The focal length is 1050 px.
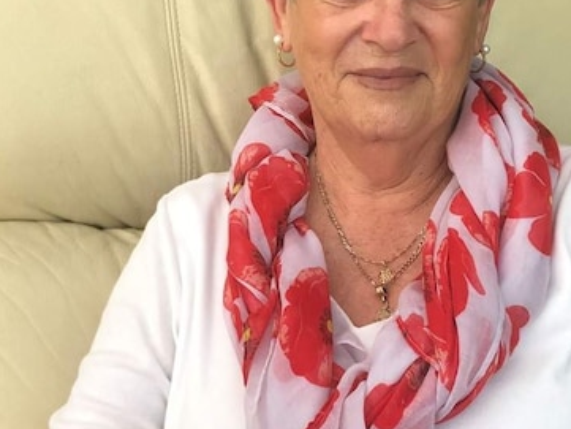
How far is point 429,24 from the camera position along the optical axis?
909 millimetres

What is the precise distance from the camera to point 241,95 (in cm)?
117

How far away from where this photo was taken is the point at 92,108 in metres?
1.12

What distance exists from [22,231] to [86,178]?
0.30 ft

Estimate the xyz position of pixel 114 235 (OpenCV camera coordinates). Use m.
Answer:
(-0.19, 0.02, 1.17)

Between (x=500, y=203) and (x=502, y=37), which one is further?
(x=502, y=37)

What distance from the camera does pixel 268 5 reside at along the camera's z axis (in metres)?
1.07

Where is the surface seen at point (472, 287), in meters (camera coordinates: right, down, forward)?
(0.15, 0.06, 0.84)

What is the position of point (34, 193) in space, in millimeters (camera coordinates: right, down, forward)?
(-269, -22, 1124)

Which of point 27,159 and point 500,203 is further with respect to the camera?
point 27,159

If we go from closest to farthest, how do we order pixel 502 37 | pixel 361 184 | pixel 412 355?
pixel 412 355 → pixel 361 184 → pixel 502 37

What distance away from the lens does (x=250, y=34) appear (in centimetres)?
118

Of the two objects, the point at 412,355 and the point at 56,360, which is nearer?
the point at 412,355

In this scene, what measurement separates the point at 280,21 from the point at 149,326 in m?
0.32

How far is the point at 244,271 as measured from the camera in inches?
35.4

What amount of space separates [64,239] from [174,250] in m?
0.22

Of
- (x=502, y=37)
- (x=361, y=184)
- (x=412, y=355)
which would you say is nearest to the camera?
(x=412, y=355)

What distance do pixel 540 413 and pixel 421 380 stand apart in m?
0.10

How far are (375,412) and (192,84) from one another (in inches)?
19.0

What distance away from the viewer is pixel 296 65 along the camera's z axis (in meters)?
1.01

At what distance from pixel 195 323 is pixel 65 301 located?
0.74ft

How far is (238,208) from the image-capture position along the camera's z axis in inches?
37.3

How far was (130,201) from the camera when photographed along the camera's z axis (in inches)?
45.6
